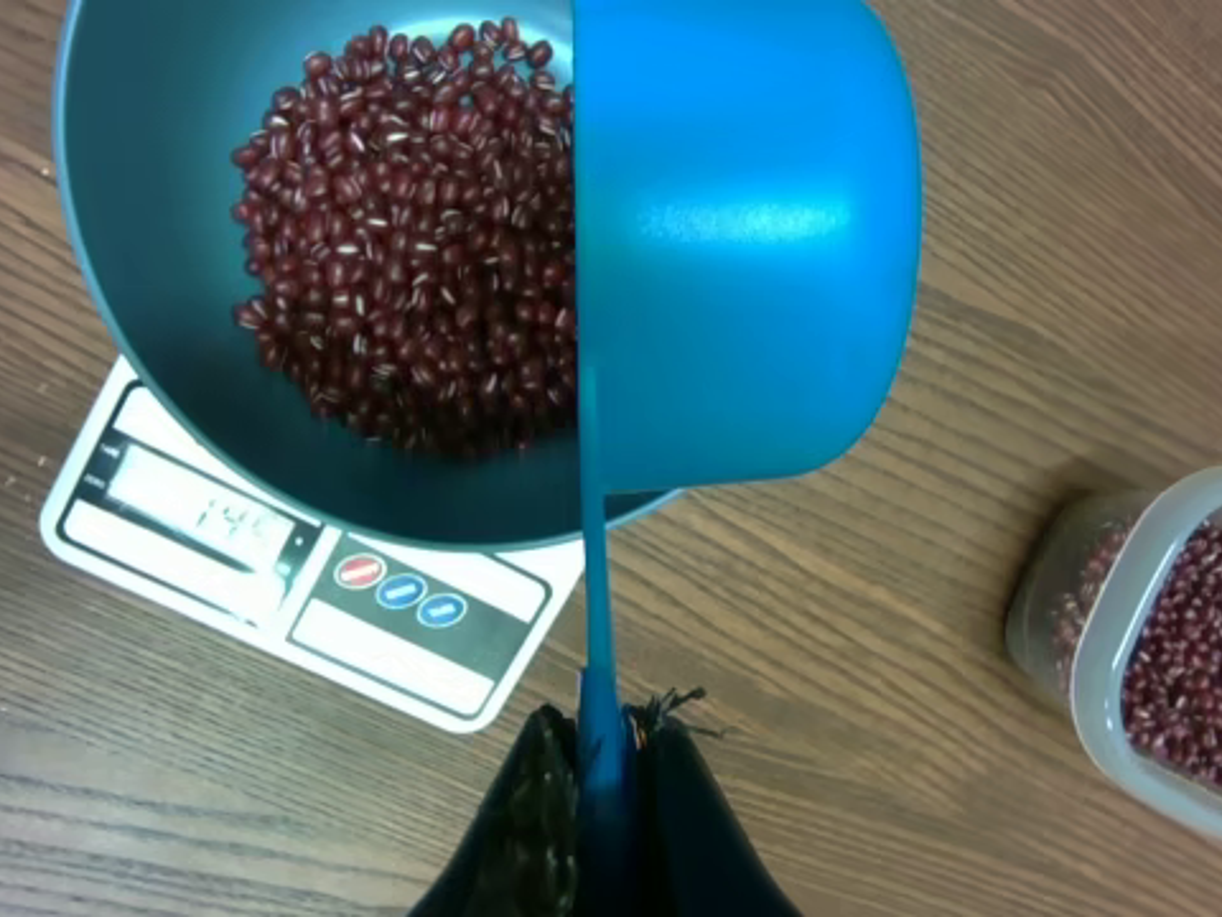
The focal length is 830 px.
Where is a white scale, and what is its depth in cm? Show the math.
Pixel: (413, 622)
Opposite edges: (68, 459), (539, 646)
Span in the image = √((539 − 68)² + (646 − 459)²) = 507 px
True span ≈ 15.3 cm
Distance from the camera = focal length × true span ÷ span in the image = 830 × 15.3 ÷ 507 = 25.0 cm
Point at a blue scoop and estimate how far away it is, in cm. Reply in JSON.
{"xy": [747, 143], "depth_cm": 12.1}
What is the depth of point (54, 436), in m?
0.255
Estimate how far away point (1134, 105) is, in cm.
32.6
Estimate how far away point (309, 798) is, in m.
0.283
